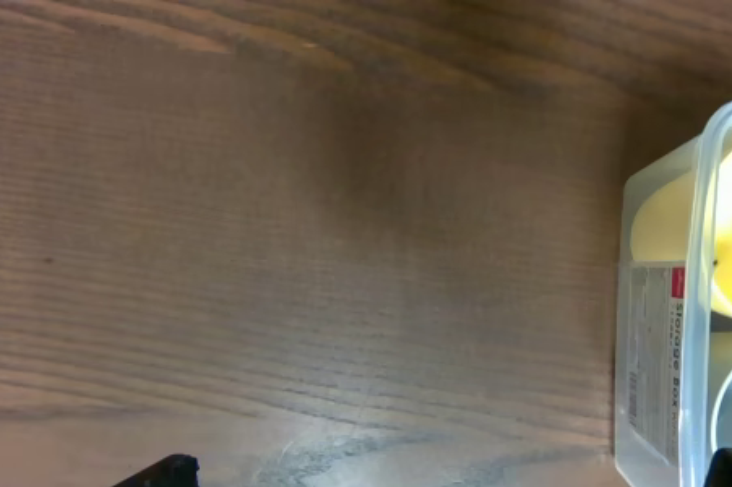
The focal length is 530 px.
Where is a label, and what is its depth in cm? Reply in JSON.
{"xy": [656, 278], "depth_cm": 22.2}
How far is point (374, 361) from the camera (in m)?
0.273
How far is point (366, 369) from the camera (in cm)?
27.3
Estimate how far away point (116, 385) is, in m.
0.261
